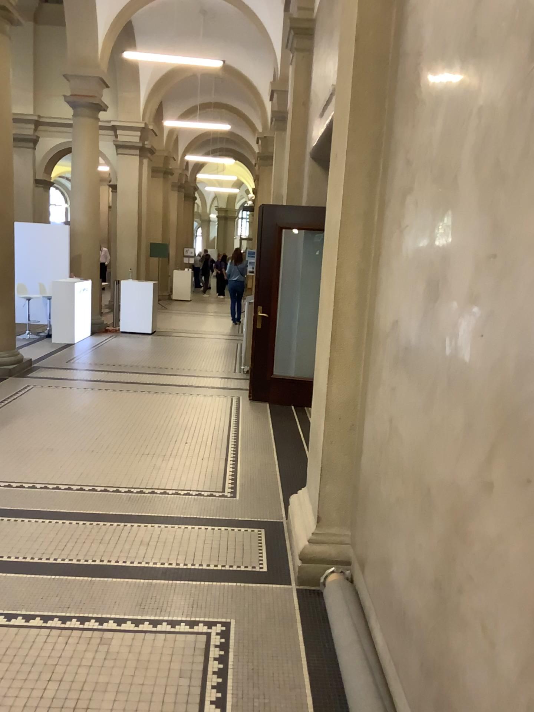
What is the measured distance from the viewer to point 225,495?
401 cm

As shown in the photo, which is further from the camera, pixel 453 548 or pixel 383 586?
pixel 383 586

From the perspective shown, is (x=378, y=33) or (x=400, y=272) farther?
(x=378, y=33)

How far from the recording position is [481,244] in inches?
60.9

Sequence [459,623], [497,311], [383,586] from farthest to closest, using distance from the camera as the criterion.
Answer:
[383,586] → [459,623] → [497,311]

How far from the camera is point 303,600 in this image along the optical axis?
2.88 m

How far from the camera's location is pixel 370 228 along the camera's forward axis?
2803 millimetres

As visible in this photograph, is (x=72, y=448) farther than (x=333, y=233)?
Yes

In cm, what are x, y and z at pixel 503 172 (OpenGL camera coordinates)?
(56, 43, -141)

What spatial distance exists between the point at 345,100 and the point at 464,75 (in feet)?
3.86

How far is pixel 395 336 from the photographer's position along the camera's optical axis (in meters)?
2.35

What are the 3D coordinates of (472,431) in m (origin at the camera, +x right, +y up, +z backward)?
(0.53, -0.20, -1.54)

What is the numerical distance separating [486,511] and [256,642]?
4.97 ft

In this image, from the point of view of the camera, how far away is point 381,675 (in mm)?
2184

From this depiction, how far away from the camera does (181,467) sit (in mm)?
4426

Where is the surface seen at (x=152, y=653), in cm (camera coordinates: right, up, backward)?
(-47, -122, -241)

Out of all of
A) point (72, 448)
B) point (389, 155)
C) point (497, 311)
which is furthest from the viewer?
point (72, 448)

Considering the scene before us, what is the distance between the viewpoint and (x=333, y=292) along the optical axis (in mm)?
2994

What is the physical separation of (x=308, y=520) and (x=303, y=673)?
93 centimetres

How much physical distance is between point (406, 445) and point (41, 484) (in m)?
2.83

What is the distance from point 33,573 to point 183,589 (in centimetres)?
75

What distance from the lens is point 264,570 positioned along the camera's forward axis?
3113 millimetres

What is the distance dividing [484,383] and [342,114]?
1.85 m
